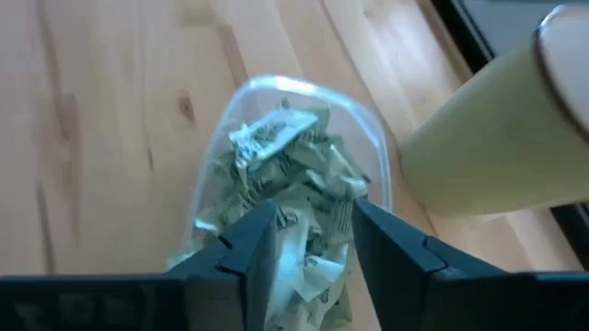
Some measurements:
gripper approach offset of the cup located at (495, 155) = 2in
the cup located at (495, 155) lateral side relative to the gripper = right
